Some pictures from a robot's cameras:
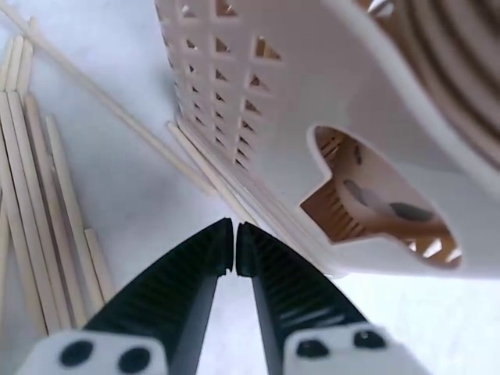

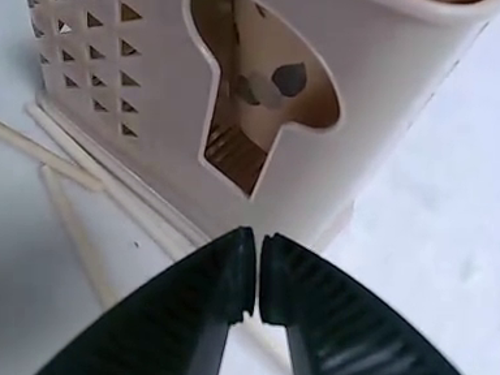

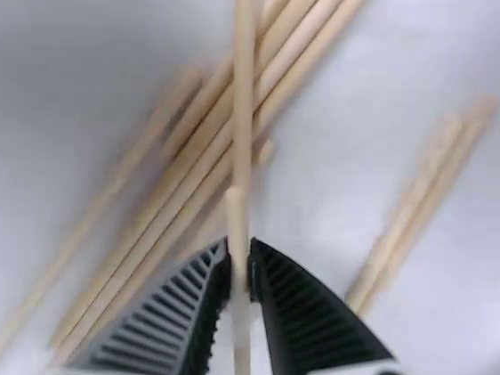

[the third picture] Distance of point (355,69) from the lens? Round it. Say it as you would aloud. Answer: thirteen centimetres
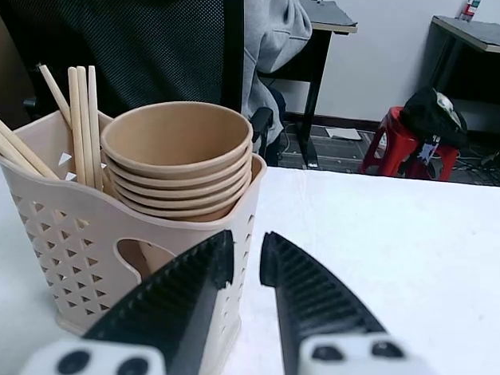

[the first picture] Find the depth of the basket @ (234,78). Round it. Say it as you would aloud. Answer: twelve centimetres
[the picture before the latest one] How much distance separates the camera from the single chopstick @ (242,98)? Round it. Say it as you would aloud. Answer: fourteen centimetres
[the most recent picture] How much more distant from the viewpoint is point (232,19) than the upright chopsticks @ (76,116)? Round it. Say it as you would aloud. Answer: thirty-five centimetres
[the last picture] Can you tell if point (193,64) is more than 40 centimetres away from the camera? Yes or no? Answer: yes
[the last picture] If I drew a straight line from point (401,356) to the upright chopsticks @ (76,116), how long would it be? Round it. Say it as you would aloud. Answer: twenty-three centimetres
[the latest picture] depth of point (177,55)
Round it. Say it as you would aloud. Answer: sixty-five centimetres
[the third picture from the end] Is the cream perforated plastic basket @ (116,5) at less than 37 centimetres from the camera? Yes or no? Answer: yes
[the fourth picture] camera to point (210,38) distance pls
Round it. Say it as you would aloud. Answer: sixty-two centimetres
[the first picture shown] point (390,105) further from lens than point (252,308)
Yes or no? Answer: no
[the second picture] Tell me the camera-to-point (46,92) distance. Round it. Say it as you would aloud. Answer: twenty-six centimetres
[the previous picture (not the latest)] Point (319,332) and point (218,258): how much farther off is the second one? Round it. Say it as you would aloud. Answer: three centimetres
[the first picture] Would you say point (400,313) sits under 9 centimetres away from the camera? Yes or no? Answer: no
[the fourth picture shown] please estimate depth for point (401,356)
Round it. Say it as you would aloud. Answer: seven centimetres
